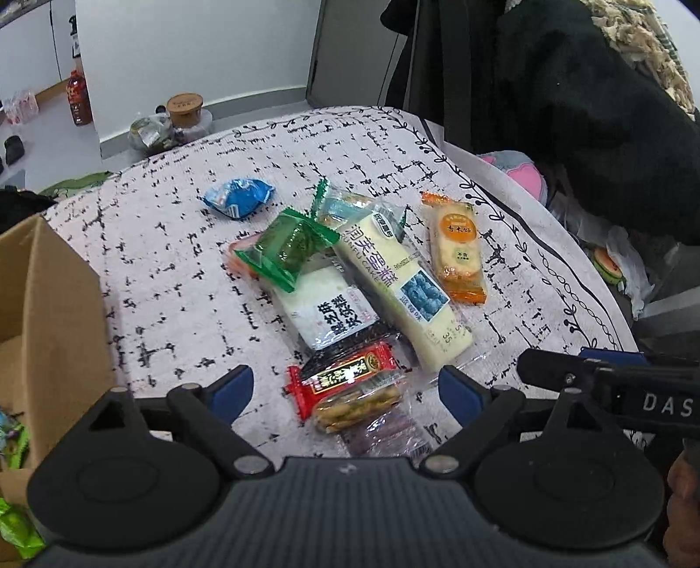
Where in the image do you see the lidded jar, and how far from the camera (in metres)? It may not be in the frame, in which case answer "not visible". (x=185, y=109), 0.898 m
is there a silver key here No
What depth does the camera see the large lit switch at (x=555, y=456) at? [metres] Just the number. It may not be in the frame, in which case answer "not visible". not visible
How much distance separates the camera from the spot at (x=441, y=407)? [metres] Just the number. 0.214
